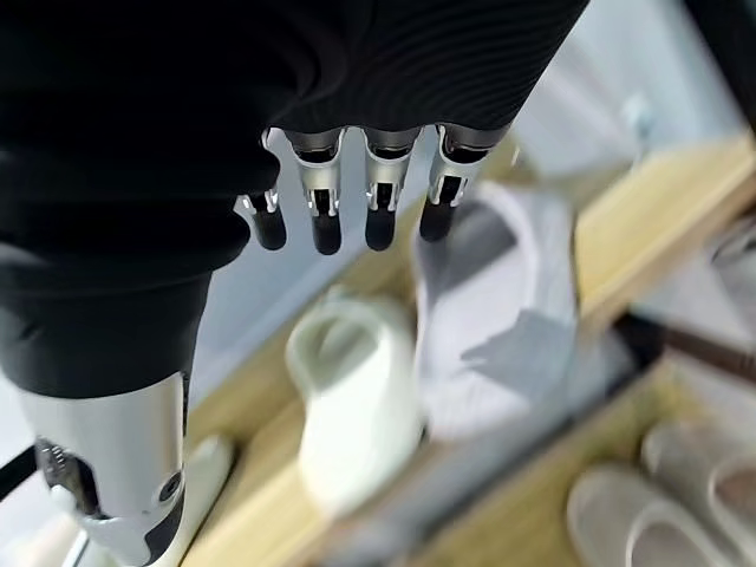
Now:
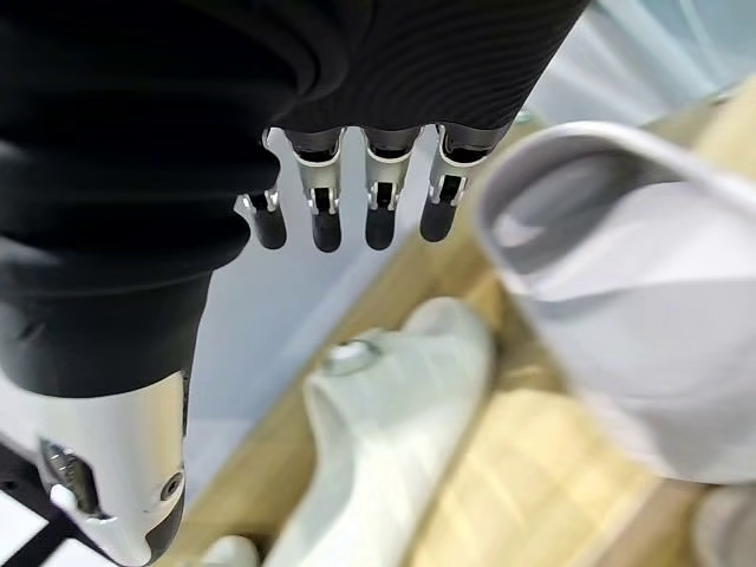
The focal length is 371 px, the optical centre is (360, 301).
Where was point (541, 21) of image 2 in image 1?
on the gripper
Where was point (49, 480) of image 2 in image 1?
on the gripper
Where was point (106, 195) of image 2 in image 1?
on the gripper
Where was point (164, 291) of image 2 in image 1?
on the gripper
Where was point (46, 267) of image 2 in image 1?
on the gripper
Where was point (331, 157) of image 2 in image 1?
on the gripper
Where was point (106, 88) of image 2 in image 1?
on the gripper
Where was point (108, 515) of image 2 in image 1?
on the gripper
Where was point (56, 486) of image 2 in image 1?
on the gripper
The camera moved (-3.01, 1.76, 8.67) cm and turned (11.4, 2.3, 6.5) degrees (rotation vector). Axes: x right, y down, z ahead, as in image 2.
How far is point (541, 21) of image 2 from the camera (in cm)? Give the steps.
Same point in image 1: it moves with the camera, so can't triangulate
Depth ≈ 6.0 cm
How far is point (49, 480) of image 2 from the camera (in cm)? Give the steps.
Same point in image 1: it moves with the camera, so can't triangulate
Depth ≈ 7.2 cm
